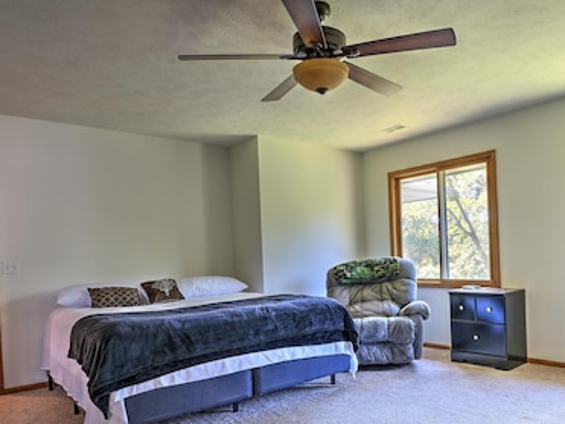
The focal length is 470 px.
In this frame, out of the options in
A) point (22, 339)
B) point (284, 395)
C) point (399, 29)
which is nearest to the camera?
point (399, 29)

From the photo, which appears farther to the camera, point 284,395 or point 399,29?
point 284,395

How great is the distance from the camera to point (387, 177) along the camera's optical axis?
6106mm

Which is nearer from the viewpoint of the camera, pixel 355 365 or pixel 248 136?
pixel 355 365

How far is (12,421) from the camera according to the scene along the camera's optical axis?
3.78 metres

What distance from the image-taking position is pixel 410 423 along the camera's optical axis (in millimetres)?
2973

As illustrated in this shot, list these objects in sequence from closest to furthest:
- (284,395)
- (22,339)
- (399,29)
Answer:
(399,29), (284,395), (22,339)

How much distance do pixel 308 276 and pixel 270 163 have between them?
4.74 ft

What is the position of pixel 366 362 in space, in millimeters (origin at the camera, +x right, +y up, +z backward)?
(840, -1504, -4494)

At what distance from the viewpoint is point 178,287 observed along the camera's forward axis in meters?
5.09

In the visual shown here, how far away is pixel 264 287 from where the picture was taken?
544cm

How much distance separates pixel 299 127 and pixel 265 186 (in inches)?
32.0

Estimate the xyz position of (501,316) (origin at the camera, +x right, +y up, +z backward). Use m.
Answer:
(2.13, -1.01, -4.19)

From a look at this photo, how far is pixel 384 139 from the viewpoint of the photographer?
5810 mm

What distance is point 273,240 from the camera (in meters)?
5.57

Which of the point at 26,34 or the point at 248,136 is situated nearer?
the point at 26,34

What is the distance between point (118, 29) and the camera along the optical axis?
308 centimetres

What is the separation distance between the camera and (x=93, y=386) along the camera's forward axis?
2.95 meters

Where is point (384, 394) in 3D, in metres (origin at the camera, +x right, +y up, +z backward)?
(0.84, -1.50, -3.66)

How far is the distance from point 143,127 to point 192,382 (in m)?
2.97

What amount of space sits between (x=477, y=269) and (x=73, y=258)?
4273 millimetres

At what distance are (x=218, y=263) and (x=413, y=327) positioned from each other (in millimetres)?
2608

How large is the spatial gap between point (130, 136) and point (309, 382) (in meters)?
3.32
